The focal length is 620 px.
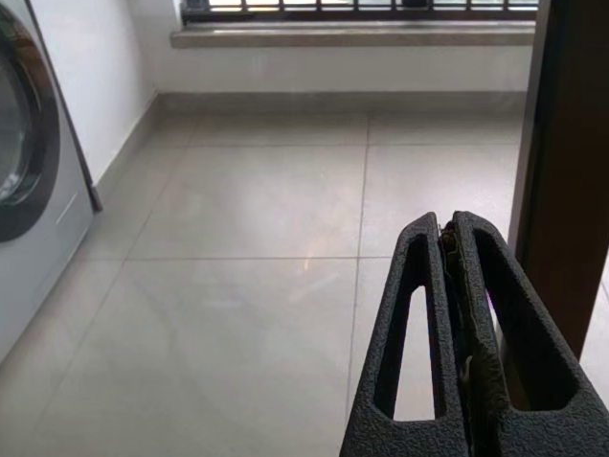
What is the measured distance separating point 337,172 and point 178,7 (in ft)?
2.914

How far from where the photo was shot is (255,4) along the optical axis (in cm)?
216.3

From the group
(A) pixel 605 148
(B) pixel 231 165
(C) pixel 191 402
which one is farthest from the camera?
(B) pixel 231 165

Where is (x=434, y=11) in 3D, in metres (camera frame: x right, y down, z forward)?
(0.420, -0.706, 1.979)

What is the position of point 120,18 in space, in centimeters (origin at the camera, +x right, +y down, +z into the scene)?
(-55.2, -64.0, 200.5)

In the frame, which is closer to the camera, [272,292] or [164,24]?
[272,292]

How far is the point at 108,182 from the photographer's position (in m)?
1.685

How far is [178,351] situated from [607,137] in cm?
93.6

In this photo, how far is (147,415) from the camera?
46.32 inches

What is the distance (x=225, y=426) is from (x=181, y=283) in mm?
363

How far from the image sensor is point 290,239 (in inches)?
56.83

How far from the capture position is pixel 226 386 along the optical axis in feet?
3.856

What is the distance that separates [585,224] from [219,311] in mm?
852

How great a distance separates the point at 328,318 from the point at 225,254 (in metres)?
0.312

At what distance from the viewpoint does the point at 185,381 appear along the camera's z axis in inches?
47.35

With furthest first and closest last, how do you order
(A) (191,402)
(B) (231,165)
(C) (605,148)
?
1. (B) (231,165)
2. (A) (191,402)
3. (C) (605,148)

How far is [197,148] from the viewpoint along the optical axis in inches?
69.64

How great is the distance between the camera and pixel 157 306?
1.331 m

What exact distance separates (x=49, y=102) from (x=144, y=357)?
26.33 inches

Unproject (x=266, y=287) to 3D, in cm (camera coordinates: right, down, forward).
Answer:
(-7.7, 12.4, 133.6)

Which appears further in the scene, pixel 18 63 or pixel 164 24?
pixel 164 24

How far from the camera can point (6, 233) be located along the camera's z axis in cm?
136.8
